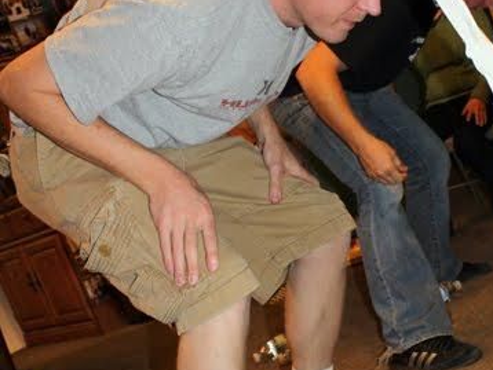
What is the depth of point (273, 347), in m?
2.787
